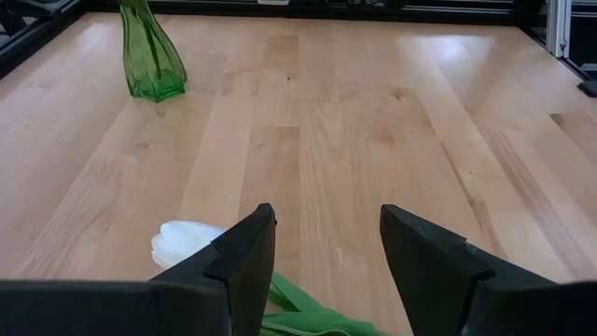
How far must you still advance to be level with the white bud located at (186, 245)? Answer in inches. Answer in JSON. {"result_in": 1.5}
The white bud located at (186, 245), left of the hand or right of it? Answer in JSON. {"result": "left"}
